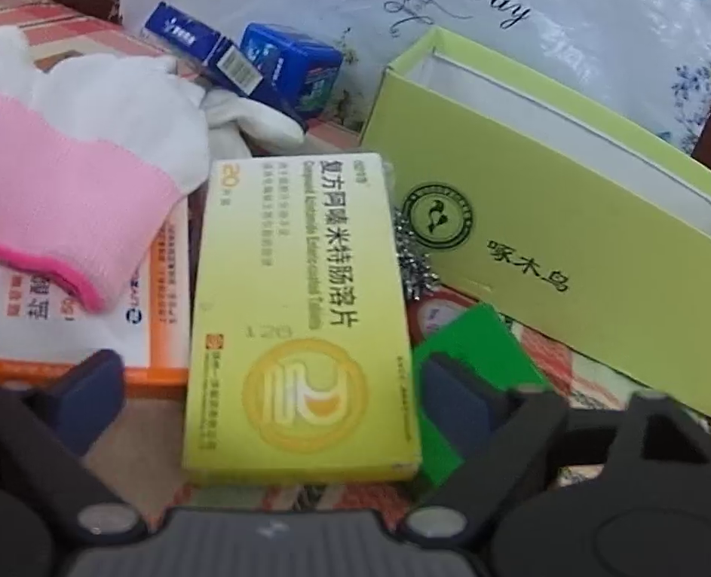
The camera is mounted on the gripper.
What is the range offset of pixel 477,57 behind pixel 78,102?
[A] 0.17m
[B] 0.08m
[C] 0.12m
[D] 0.06m
[A]
What's the range from the camera to pixel 188,463?
[A] 0.07m
[B] 0.14m
[B]
Please estimate how far pixel 188,463 lies from pixel 7,86.
[A] 0.08m
[B] 0.02m
[C] 0.15m
[D] 0.04m
[C]
Could you check which is nearer to the camera, pixel 50,547 or pixel 7,86?
[A] pixel 7,86
[B] pixel 50,547
[B]
Estimate how far pixel 78,102 lies from pixel 228,114 in the physical scene.
[A] 0.07m
[B] 0.03m
[A]
